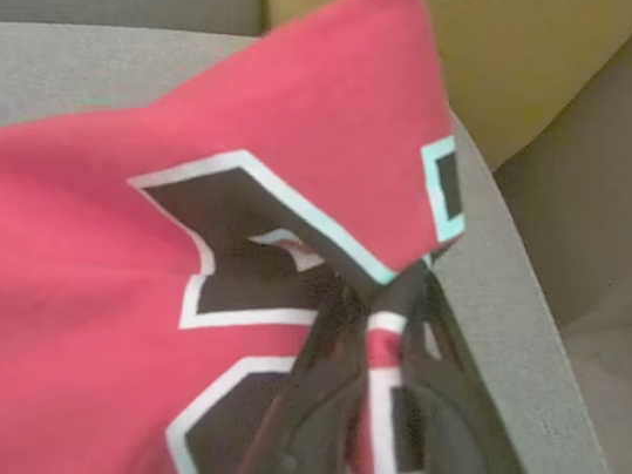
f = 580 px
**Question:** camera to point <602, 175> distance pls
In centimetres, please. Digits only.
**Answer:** 55.7

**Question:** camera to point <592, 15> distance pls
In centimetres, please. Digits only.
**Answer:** 43.9

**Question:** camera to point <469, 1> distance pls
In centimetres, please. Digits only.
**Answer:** 39.6

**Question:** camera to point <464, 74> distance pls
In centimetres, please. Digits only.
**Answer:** 47.0

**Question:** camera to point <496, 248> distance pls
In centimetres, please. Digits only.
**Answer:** 31.9

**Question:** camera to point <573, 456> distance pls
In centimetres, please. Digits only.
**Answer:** 25.9

